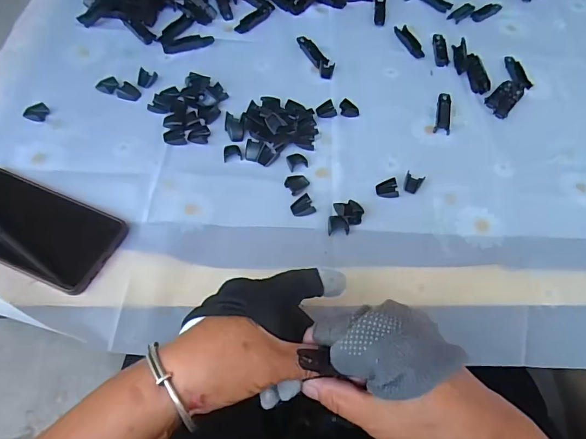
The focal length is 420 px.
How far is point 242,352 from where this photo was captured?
0.251 meters

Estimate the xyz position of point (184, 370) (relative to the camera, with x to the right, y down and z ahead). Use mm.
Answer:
(-63, 89, 248)

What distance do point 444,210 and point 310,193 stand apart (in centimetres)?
13.8

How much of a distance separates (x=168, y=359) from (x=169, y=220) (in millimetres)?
172

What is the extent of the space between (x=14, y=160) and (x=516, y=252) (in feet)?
1.653

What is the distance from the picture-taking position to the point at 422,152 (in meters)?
0.464

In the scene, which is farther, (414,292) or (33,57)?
(33,57)

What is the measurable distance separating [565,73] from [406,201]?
33.1 cm

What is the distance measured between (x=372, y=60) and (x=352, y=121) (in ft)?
0.386

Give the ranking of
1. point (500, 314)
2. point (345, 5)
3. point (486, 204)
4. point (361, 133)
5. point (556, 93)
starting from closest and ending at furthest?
point (500, 314) → point (486, 204) → point (361, 133) → point (556, 93) → point (345, 5)

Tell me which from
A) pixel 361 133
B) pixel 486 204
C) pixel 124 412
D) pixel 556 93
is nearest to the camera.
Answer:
pixel 124 412

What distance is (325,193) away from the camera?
426 millimetres

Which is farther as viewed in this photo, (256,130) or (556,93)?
(556,93)

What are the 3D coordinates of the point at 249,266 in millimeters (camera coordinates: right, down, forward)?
(-39, 43, 389)

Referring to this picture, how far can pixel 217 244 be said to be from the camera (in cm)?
39.3

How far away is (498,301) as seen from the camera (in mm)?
377

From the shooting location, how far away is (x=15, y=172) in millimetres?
422

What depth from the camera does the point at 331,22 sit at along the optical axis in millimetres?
585

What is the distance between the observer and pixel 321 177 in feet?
1.439

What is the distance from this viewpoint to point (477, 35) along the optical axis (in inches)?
22.79

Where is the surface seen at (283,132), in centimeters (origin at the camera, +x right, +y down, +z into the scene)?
(-1.0, -9.7, 46.5)

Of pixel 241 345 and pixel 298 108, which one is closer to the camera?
pixel 241 345

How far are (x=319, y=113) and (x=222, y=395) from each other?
33.6 centimetres
